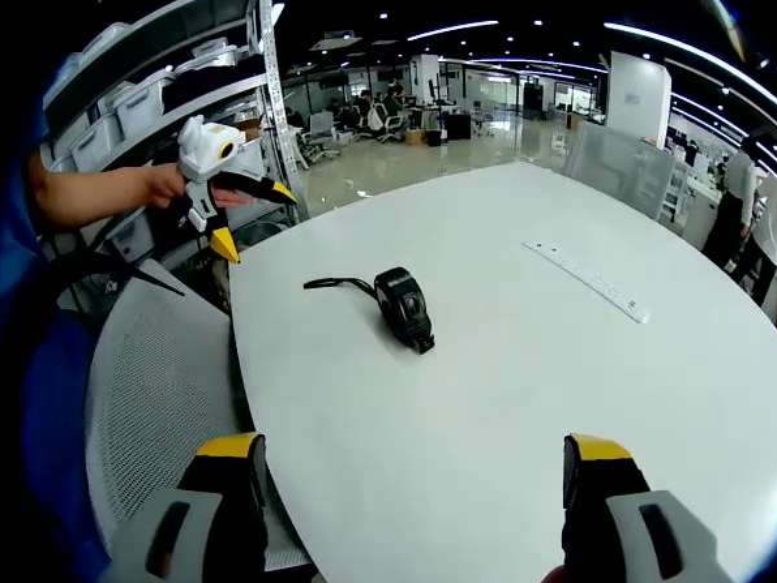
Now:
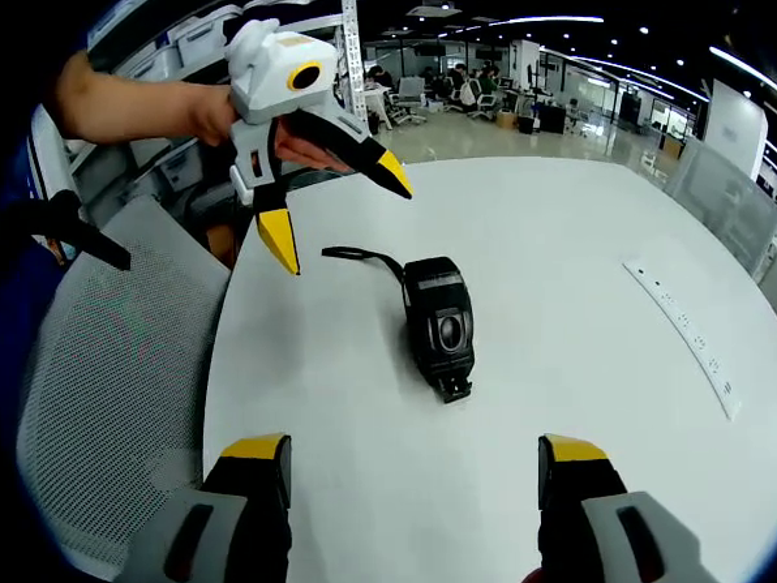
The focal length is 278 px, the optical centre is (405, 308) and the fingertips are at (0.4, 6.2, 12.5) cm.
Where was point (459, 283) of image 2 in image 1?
[411, 278]
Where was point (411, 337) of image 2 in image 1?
[387, 320]
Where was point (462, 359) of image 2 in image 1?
[423, 322]
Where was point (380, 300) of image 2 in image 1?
[358, 307]
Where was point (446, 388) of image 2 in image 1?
[419, 344]
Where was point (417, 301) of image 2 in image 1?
[390, 294]
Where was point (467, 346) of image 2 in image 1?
[424, 313]
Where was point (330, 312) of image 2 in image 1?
[324, 324]
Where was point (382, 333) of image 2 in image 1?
[367, 325]
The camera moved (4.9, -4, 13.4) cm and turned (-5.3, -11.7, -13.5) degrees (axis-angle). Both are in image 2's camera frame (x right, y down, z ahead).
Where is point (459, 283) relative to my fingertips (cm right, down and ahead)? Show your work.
Same point in image 1: (411, 278)
Lens distortion: small
With the camera's turn undone = (411, 278) rotated by (5.3, 11.7, 13.5) degrees = (479, 260)
Shift in y = 260 − 283 = -23 px
Pixels from centre = 260 − 308 = -48 px
Depth = (focal length × move down − pixels from centre × move ahead) / shift = (278 × (-4) − (-48) × 13.4) / (-23) = (-1112 − (-643.2)) / (-23) = -468.8 / (-23) = 20.4 cm
Right of the camera = (x − centre x) × depth / focal length = (459 − 405) × 20.4 / 278 = 4.0 cm
Down from the camera = (y − centre y) × depth / focal length = (283 − 308) × 20.4 / 278 = -1.8 cm
Offset = (right, down, depth) − fingertips = (4.0, -1.8, 20.4) − (0.4, 6.2, 12.5) = (3.6, -8.0, 7.9) cm
Would the fingertips close on that exact spot? no
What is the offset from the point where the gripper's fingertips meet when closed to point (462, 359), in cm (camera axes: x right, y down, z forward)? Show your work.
Same point in image 1: (423, 322)
Lens distortion: small
With the camera's turn undone = (423, 322) rotated by (5.3, 11.7, 13.5) degrees = (480, 307)
Shift in y = 307 − 359 = -52 px
Pixels from centre = 307 − 308 = -1 px
Depth = (focal length × move down − pixels from centre × move ahead) / shift = (278 × (-4) − (-1) × 13.4) / (-52) = (-1112 − (-13.4)) / (-52) = -1098.6 / (-52) = 21.1 cm
Right of the camera = (x − centre x) × depth / focal length = (462 − 405) × 21.1 / 278 = 4.3 cm
Down from the camera = (y − centre y) × depth / focal length = (359 − 308) × 21.1 / 278 = 3.9 cm
Offset = (right, down, depth) − fingertips = (4.3, 3.9, 21.1) − (0.4, 6.2, 12.5) = (3.9, -2.3, 8.6) cm
Would the fingertips close on that exact spot? no
